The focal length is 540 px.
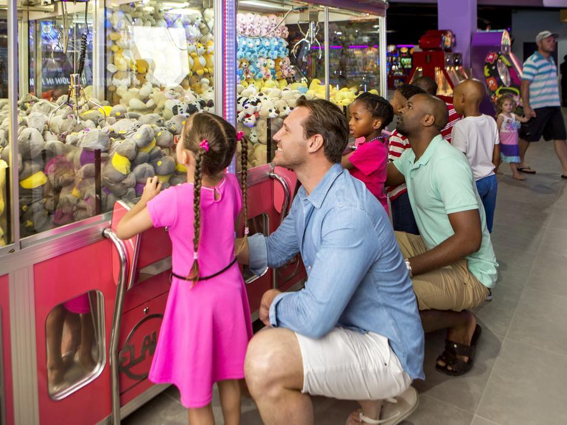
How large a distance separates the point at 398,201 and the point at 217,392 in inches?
58.3

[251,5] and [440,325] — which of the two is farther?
[251,5]

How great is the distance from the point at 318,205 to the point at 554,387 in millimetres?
1337

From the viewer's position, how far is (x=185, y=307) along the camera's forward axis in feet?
5.35

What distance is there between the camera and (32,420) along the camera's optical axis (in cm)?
156

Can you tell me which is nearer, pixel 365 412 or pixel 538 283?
pixel 365 412

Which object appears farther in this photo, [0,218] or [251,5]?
[251,5]

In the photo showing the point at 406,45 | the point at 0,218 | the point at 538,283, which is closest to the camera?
the point at 0,218

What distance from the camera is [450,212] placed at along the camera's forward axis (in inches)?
83.4

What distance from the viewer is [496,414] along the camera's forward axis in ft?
6.47

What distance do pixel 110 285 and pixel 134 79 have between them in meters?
0.95

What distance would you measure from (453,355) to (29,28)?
237 cm

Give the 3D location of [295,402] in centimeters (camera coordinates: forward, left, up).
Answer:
(148, -3, -52)

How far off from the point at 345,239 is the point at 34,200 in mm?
891

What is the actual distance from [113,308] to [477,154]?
232 centimetres

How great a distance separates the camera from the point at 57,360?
169 centimetres

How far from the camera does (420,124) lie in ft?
7.75

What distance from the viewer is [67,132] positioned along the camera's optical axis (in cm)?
189

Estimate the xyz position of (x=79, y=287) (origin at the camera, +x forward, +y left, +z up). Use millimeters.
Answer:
(1620, 607, -225)

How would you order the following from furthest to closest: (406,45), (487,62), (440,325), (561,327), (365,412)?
(406,45) > (487,62) > (561,327) > (440,325) > (365,412)

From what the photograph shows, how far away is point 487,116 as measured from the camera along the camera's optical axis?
3587 mm

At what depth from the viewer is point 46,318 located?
1559 mm

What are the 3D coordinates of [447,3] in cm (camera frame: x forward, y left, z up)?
(735, -222, 284)
